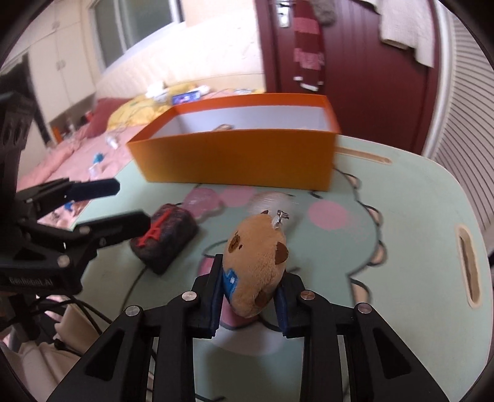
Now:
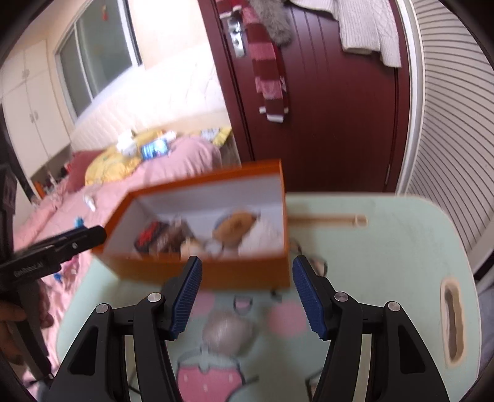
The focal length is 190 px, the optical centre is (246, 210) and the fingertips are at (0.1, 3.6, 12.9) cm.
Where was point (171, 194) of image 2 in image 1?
[213, 110]
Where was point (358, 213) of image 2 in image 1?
[384, 156]
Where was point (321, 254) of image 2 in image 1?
[355, 173]
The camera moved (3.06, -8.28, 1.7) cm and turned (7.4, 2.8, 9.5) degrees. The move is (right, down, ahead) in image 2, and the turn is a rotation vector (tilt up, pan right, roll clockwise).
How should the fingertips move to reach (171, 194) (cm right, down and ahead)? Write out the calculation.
In image 1: (213, 110)
Lens distortion: too large to triangulate
Depth ≈ 25.5 cm
Right of the camera ≈ -10.7 cm
Down from the camera ≈ -2.3 cm
From the fingertips = (right, down, depth) - fingertips = (-10.7, -2.3, 25.5) - (0.1, 3.6, 12.9) = (-10.8, -5.9, 12.6) cm
Between the fingers? no
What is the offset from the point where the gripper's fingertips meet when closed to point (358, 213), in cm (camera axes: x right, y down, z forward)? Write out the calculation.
In image 1: (384, 156)
Lens distortion: too large to triangulate
Depth ≈ 21.0 cm
Right of the camera ≈ 14.0 cm
Down from the camera ≈ 0.4 cm
From the fingertips = (right, down, depth) - fingertips = (14.0, 0.4, 21.0) - (0.1, 3.6, 12.9) = (13.9, -3.2, 8.1) cm
Between the fingers? no
